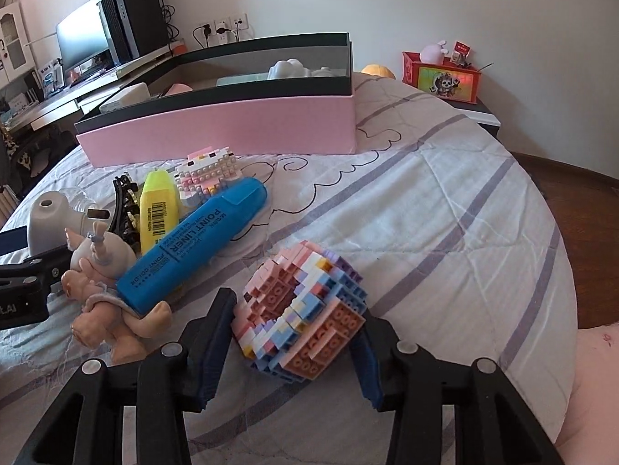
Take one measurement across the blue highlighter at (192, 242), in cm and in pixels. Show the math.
True size ~ 2.4 cm
Endpoints: (177, 225), (208, 261)
Size in the image = sqrt((208 - 177)**2 + (261 - 225)**2) = 48 px
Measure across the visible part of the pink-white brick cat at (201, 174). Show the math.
True size ~ 4.2 cm
Endpoints: (178, 189), (234, 155)
Size in the image = sqrt((234 - 178)**2 + (189 - 155)**2) = 66 px
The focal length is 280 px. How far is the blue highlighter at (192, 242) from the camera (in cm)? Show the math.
Depth = focal length * true size / size in the image = 280 * 2.4 / 48 = 14.0 cm
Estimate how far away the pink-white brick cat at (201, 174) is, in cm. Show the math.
Depth = focal length * true size / size in the image = 280 * 4.2 / 66 = 17.8 cm
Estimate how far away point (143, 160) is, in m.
0.238
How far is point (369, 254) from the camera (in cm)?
13.1
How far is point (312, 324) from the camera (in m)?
0.085
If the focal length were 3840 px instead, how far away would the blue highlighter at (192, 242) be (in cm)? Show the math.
Depth = focal length * true size / size in the image = 3840 * 2.4 / 48 = 192.0 cm
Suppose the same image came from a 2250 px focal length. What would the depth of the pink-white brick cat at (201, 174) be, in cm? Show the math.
Depth = focal length * true size / size in the image = 2250 * 4.2 / 66 = 143.2 cm
